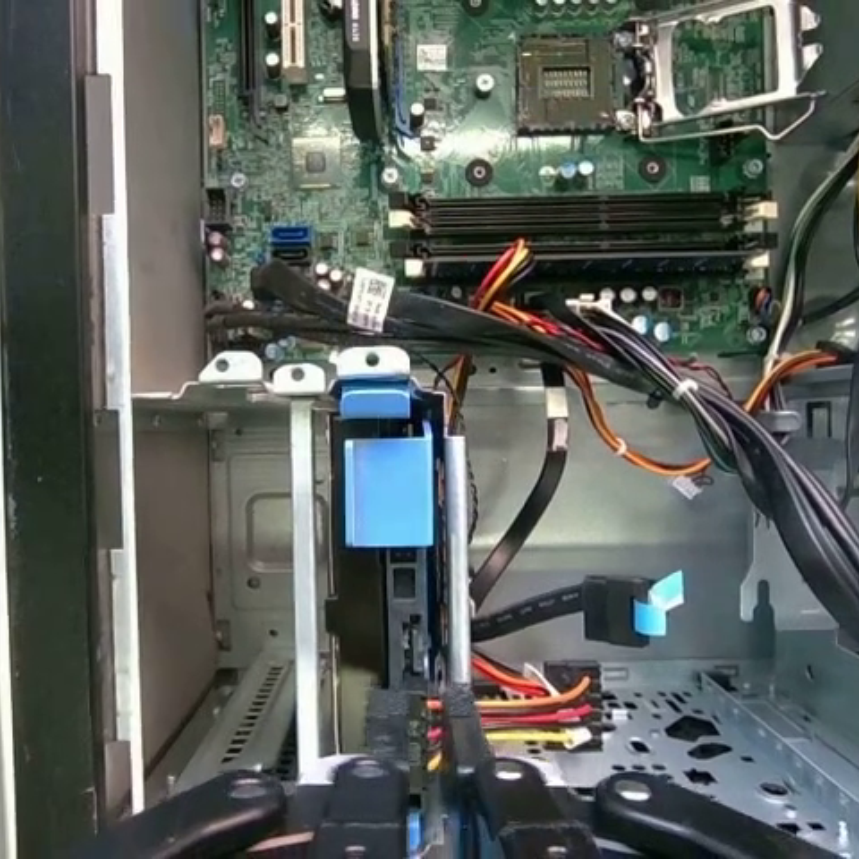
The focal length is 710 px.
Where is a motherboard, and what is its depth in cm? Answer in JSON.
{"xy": [399, 138], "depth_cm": 30.7}
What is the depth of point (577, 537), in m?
0.33
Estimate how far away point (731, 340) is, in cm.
30.6
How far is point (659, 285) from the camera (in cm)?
30.3
